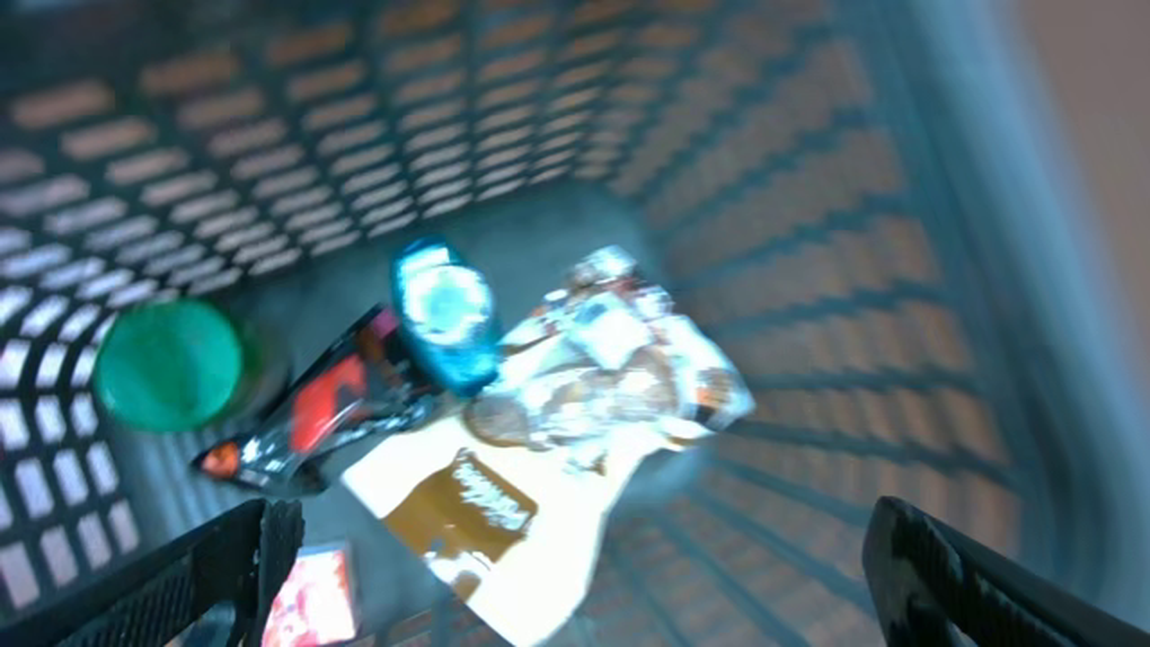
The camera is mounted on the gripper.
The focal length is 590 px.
Input: width of the round green lid less than 10 cm?
Output: yes
Input: To bring the round green lid to the blue bottle, is the motion to the right or to the left in the image?
Output: right
